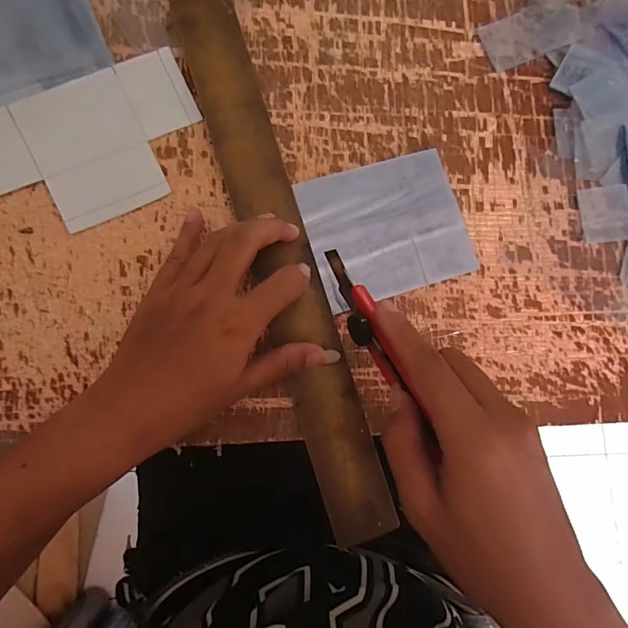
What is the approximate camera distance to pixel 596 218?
34.3cm

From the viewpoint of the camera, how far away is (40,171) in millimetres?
301

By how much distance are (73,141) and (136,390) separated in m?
0.20

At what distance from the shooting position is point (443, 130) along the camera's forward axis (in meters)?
0.34

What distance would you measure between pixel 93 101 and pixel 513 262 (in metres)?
0.35

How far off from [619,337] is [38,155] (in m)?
0.48

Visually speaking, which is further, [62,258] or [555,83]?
[555,83]

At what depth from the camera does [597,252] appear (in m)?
0.34

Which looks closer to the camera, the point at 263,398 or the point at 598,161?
the point at 263,398

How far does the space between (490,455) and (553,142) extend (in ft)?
0.96

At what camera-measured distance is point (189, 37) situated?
317 millimetres

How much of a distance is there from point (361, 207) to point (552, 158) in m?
0.18

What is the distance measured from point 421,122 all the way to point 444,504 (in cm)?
29.1

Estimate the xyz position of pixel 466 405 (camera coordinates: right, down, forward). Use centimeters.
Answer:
(7.7, 4.6, 20.4)

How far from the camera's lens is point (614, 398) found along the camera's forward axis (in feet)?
1.07

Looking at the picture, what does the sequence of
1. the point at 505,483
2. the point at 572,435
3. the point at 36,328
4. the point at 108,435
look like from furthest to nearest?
the point at 572,435 > the point at 36,328 > the point at 108,435 > the point at 505,483

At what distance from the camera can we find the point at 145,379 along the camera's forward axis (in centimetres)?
23.6

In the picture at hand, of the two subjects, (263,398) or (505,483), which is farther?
(263,398)

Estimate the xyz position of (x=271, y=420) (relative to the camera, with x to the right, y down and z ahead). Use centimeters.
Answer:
(-3.1, 7.8, 30.1)

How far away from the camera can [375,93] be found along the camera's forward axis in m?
0.34

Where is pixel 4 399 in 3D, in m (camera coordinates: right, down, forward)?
(-0.212, 0.058, 0.282)

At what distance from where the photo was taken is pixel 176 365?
0.24m

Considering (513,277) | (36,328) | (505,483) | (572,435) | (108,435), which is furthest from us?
(572,435)
